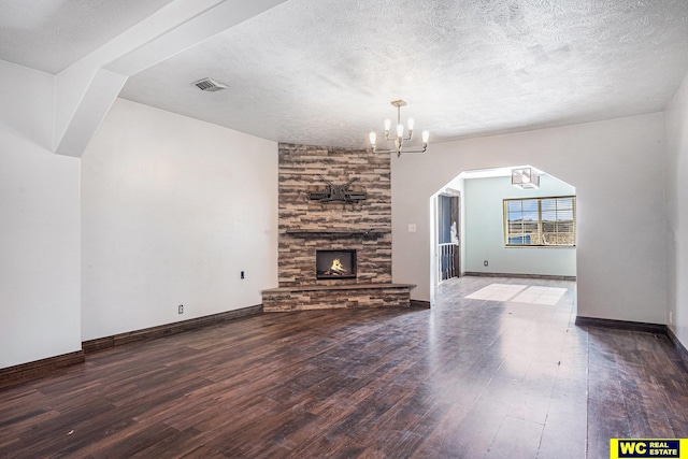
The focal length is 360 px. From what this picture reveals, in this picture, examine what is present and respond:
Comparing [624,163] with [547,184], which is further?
[547,184]

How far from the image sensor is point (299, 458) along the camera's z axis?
6.36 ft

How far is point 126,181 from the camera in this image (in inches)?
162

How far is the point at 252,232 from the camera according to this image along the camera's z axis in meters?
5.68

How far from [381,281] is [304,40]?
4469 mm

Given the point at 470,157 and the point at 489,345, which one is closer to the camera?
the point at 489,345

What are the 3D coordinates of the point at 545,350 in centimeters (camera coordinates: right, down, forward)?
(212, 127, 375)

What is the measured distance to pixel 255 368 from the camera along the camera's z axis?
3.29 metres

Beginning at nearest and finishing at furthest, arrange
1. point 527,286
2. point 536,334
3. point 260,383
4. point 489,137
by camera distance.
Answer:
point 260,383 → point 536,334 → point 489,137 → point 527,286

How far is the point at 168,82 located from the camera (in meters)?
3.61

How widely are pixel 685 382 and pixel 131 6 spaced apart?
5.08 metres

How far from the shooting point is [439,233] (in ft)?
30.7

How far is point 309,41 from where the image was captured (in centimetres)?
280

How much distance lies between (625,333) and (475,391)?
9.79ft

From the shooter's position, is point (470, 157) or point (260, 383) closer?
point (260, 383)

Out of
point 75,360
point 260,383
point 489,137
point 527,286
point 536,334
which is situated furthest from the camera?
point 527,286

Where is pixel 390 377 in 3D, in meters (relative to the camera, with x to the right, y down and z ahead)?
(0.40, 1.27, 3.06)

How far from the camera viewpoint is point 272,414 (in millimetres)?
2434

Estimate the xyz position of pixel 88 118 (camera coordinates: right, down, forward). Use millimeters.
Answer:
(-2350, -1019, 3291)

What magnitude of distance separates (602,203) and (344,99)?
372 cm

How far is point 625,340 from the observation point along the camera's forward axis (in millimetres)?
4156

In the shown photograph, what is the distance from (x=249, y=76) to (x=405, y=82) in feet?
5.03

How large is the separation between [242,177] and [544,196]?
7988 millimetres
